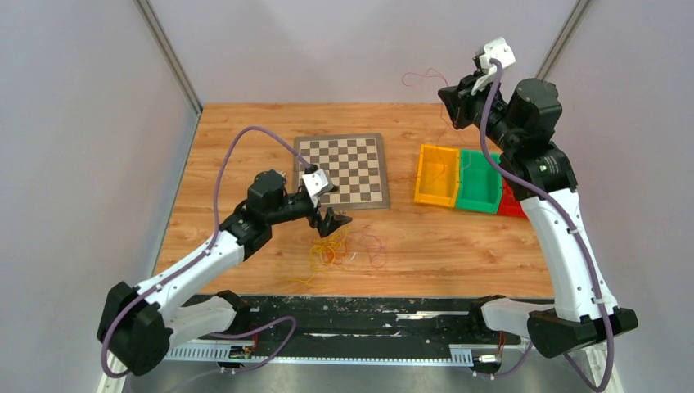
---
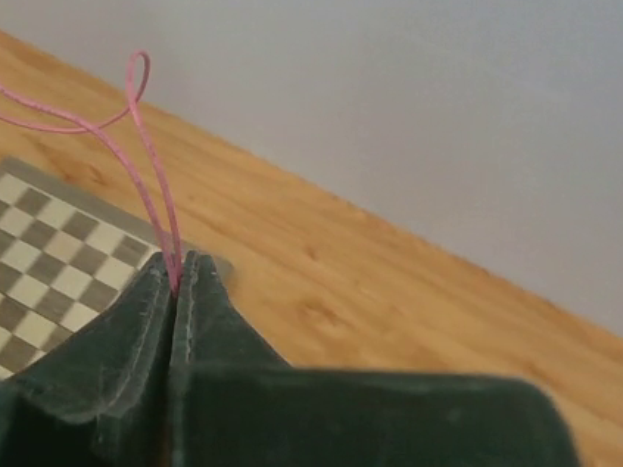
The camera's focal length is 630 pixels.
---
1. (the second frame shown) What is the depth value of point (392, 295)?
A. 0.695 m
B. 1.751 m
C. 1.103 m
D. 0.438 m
A. 0.695 m
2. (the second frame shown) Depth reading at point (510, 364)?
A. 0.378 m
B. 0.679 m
B. 0.679 m
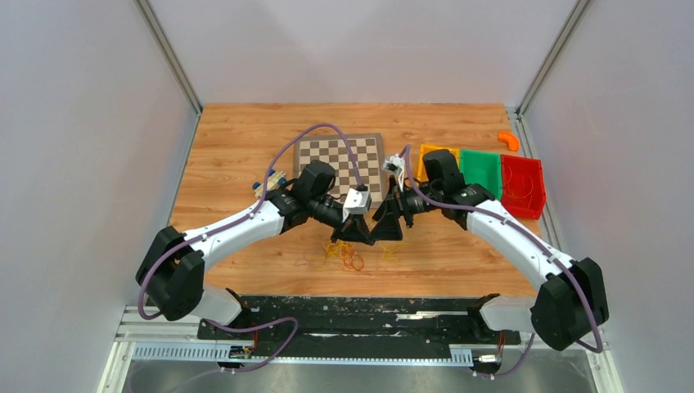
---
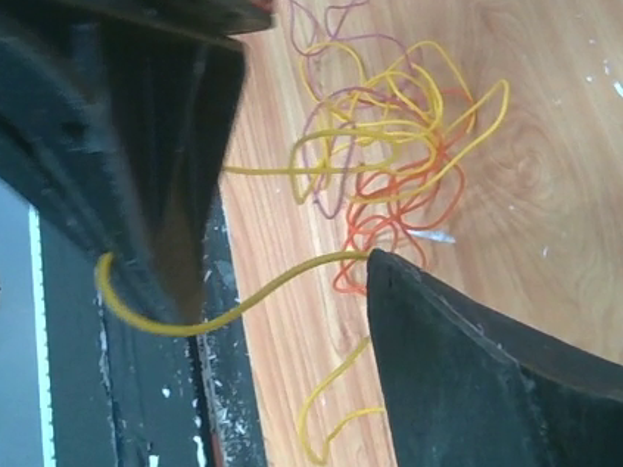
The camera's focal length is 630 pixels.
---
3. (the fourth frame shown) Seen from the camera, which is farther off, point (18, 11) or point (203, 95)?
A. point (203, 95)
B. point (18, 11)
A. point (203, 95)
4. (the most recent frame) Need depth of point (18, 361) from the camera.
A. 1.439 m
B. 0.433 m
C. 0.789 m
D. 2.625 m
B. 0.433 m
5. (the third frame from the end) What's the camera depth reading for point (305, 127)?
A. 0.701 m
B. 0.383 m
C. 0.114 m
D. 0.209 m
A. 0.701 m
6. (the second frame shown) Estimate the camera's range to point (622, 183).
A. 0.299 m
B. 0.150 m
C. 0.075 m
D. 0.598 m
D. 0.598 m
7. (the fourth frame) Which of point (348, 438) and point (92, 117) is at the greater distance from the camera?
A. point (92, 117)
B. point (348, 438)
B. point (348, 438)
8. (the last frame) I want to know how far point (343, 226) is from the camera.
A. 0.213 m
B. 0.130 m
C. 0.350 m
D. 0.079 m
C. 0.350 m
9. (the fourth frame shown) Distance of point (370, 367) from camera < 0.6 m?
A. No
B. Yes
B. Yes
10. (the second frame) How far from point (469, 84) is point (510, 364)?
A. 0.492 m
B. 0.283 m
B. 0.283 m
